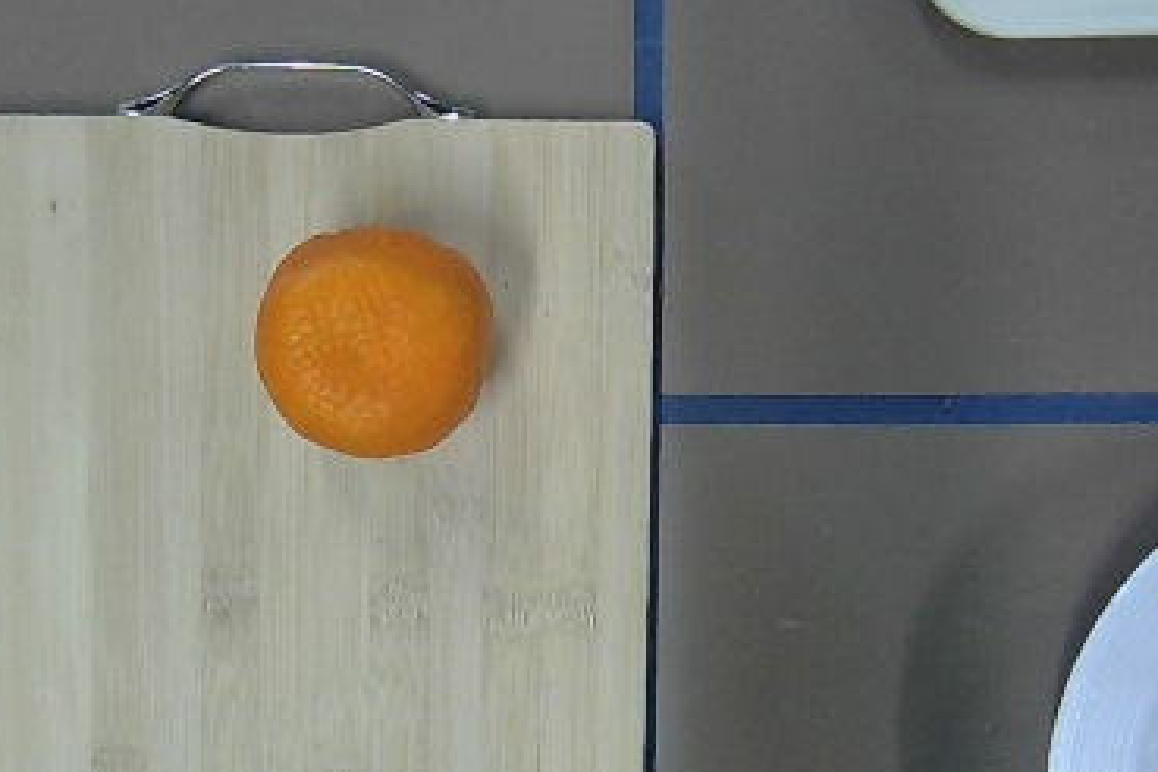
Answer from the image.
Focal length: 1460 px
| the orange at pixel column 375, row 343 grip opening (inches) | 2.7 |
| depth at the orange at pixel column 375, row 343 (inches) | 16.3 |
